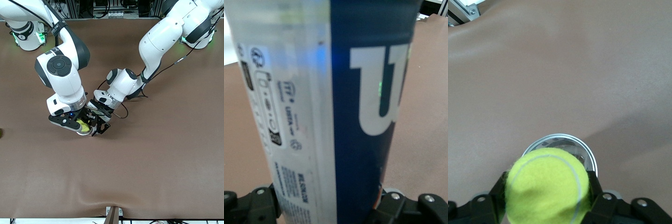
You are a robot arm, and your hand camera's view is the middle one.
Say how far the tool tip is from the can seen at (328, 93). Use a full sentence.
The gap from the gripper tips to the can seen at (328, 93) is around 12.3 centimeters.
